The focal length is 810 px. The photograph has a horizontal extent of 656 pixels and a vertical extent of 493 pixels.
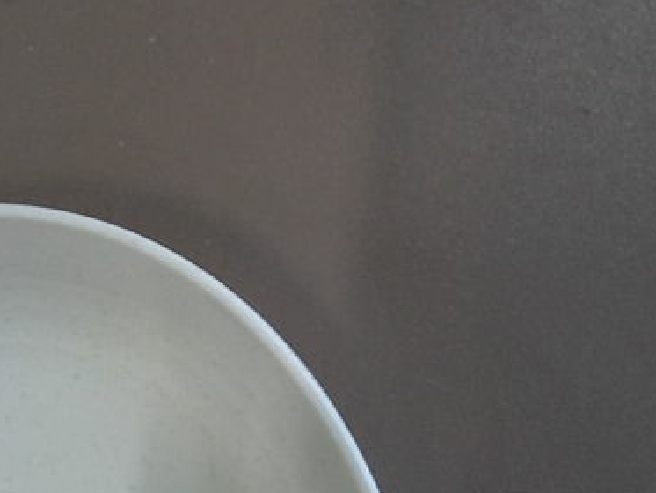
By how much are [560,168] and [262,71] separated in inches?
2.89

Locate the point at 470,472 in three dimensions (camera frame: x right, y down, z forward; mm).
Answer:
(30, 47, 170)

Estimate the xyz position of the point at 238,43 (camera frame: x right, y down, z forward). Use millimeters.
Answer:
(-22, -50, 203)

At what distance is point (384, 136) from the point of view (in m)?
0.19

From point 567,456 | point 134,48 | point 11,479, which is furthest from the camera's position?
point 134,48

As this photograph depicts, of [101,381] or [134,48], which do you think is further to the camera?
[134,48]

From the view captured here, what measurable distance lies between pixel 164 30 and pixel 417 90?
67 millimetres

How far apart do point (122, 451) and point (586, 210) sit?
115 millimetres

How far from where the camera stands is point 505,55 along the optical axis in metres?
0.19

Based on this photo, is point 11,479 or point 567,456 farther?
point 11,479

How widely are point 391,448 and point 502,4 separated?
10.3 centimetres

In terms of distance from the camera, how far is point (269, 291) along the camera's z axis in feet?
0.61

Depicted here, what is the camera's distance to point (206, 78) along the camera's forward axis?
7.97 inches

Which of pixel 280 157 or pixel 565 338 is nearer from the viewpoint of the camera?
pixel 565 338

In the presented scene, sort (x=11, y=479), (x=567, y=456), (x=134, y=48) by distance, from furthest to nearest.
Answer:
1. (x=134, y=48)
2. (x=11, y=479)
3. (x=567, y=456)

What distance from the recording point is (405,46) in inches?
7.61

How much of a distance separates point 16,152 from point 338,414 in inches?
4.27

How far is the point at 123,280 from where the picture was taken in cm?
18.1

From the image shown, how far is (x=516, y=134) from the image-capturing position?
0.601 feet

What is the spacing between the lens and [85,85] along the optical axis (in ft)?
0.69

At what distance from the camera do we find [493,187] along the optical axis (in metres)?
0.18

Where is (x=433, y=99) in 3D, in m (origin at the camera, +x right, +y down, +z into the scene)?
(0.024, -0.033, 0.189)

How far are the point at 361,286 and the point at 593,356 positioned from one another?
5.1cm
